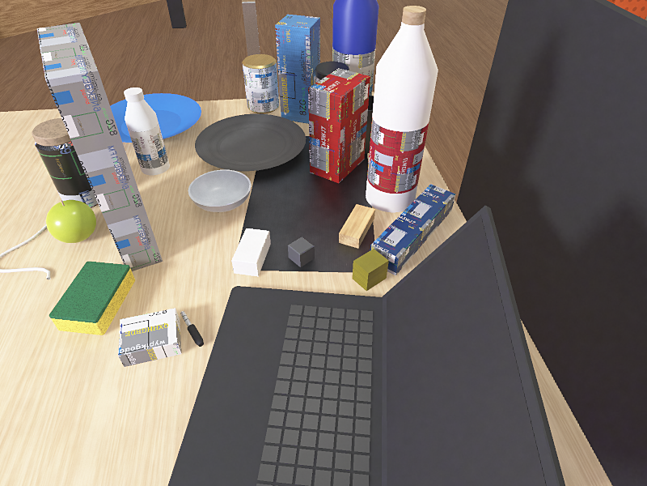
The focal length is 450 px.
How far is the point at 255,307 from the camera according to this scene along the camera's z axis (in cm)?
61.4

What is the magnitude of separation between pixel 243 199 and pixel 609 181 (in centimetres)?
61.9

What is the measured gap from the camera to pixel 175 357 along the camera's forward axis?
57.1 centimetres

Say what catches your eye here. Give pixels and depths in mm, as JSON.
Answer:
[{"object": "box", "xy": [149, 337], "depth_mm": 562}, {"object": "jar", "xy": [62, 162], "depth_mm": 713}, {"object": "block", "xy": [301, 252], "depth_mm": 669}, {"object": "plug", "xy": [192, 330], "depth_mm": 588}]

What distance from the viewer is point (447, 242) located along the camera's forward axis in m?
0.54

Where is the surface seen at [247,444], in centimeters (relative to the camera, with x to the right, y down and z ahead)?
(-8.1, 21.3, 48.0)

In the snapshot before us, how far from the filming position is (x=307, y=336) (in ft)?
1.90

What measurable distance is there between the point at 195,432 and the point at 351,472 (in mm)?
172

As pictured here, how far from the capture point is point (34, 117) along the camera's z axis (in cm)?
102.3

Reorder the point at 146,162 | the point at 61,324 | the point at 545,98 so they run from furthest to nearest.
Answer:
the point at 545,98, the point at 146,162, the point at 61,324

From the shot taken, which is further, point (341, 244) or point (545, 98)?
point (545, 98)

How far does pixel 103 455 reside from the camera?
48.3cm

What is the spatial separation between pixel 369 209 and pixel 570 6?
0.53 metres

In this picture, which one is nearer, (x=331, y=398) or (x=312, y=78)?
(x=331, y=398)

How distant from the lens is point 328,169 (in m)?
0.84

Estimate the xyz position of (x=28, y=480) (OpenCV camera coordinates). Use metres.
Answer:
(-0.302, 0.243, 0.465)

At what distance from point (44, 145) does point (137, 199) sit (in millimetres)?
217

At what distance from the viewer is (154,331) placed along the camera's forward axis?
1.865ft
